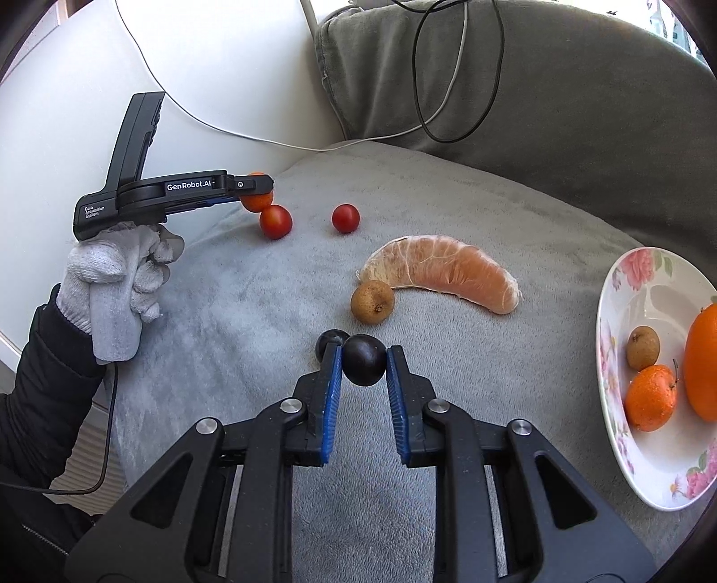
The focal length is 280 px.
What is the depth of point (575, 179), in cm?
19.5
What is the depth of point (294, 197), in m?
0.30
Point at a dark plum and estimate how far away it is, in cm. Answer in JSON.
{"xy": [363, 358], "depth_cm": 11.6}
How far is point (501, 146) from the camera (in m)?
0.24
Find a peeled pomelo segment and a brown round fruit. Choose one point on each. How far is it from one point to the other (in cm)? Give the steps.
Peeled pomelo segment: at (443, 271), depth: about 17.6 cm
Brown round fruit: at (372, 302), depth: about 16.6 cm
Gap across the image: about 5.1 cm
Depth gap = 17.6 - 16.6 = 1.0 cm
Straight-line distance = sqrt(gap across the image^2 + depth gap^2) = sqrt(5.1^2 + 1.0^2) = 5.2 cm
